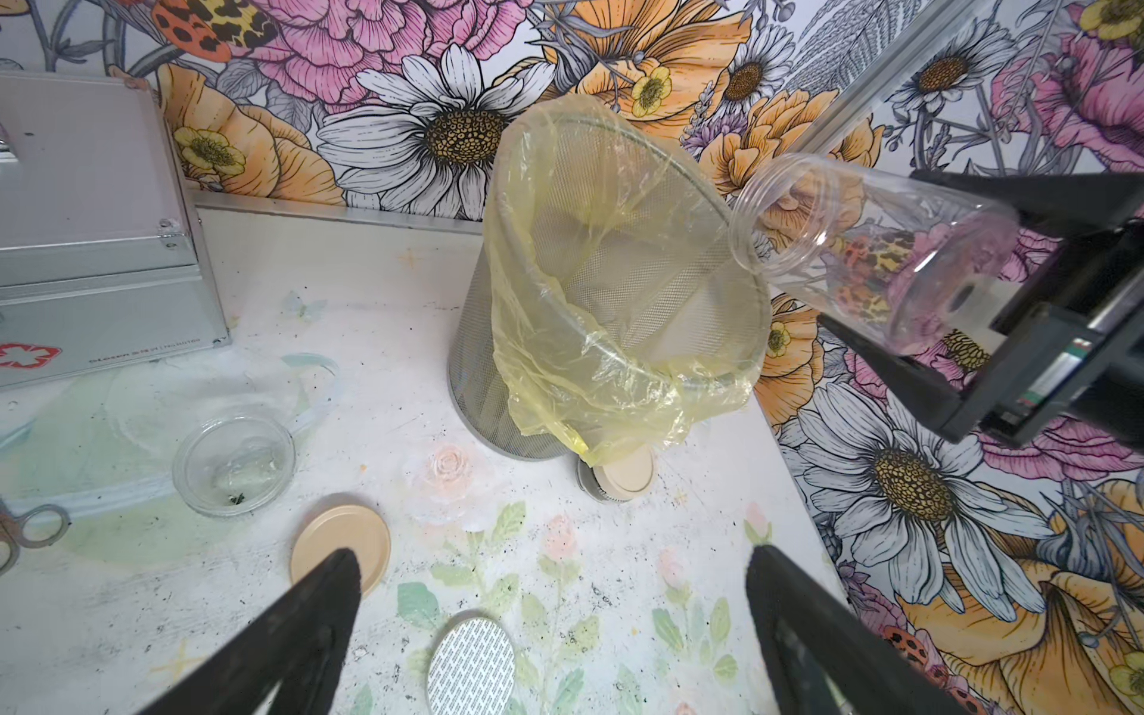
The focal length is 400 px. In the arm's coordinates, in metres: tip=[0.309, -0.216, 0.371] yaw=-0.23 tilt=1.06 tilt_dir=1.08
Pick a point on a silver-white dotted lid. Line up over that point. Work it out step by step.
Silver-white dotted lid: pixel (471, 666)
Going straight down, the gripper lands at: (402, 593)
Gap right in the picture ≈ 0.069 m
Gap up in the picture ≈ -0.055 m
Picture right, in the arm's axes = (cos(yaw), sin(yaw)) = (cos(-0.23), sin(-0.23)) = (0.974, -0.228)
Picture up, in the arm's axes = (-sin(yaw), cos(yaw)) = (0.228, 0.974)
Move = gap right × picture right + gap up × picture up = 0.069 × (0.974, -0.228) + (-0.055) × (0.228, 0.974) = (0.055, -0.069) m
Goal = tip + move = (0.309, -0.216) + (0.055, -0.069) = (0.364, -0.285) m
Length of the move = √(0.055² + (-0.069)²) = 0.088 m
Lined up before moving (within 0.02 m)? 0.088 ≥ 0.02, so no
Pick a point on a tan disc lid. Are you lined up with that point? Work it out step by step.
Tan disc lid: pixel (351, 527)
Going straight down, the gripper lands at: (402, 593)
Gap right in the picture ≈ -0.056 m
Gap up in the picture ≈ 0.050 m
Picture right, in the arm's axes = (cos(yaw), sin(yaw)) = (cos(-0.23), sin(-0.23)) = (0.974, -0.228)
Picture up, in the arm's axes = (-sin(yaw), cos(yaw)) = (0.228, 0.974)
Move = gap right × picture right + gap up × picture up = -0.056 × (0.974, -0.228) + 0.050 × (0.228, 0.974) = (-0.043, 0.061) m
Goal = tip + move = (0.309, -0.216) + (-0.043, 0.061) = (0.266, -0.155) m
Length of the move = √((-0.043)² + 0.061²) = 0.075 m
Lined up (within 0.02 m)? 0.075 ≥ 0.02, so no
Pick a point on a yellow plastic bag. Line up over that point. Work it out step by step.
Yellow plastic bag: pixel (614, 199)
Going straight down, the gripper lands at: (402, 593)
Gap right in the picture ≈ 0.111 m
Gap up in the picture ≈ 0.303 m
Picture right, in the arm's axes = (cos(yaw), sin(yaw)) = (cos(-0.23), sin(-0.23)) = (0.974, -0.228)
Picture up, in the arm's axes = (-sin(yaw), cos(yaw)) = (0.228, 0.974)
Move = gap right × picture right + gap up × picture up = 0.111 × (0.974, -0.228) + 0.303 × (0.228, 0.974) = (0.177, 0.270) m
Goal = tip + move = (0.309, -0.216) + (0.177, 0.270) = (0.486, 0.054) m
Length of the move = √(0.177² + 0.270²) = 0.323 m
Lined up before moving (within 0.02 m)? 0.323 ≥ 0.02, so no
